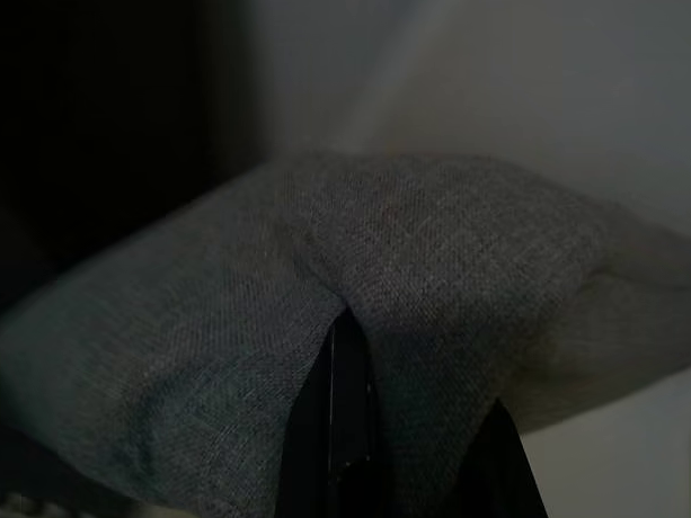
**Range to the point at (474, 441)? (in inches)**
2.7 in.

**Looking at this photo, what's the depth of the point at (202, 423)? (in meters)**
0.099 m.

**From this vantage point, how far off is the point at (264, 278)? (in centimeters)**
12.2 cm.

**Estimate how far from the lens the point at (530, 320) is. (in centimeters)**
7.8 cm.

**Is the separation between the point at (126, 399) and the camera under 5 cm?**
No.

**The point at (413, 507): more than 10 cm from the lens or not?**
No.

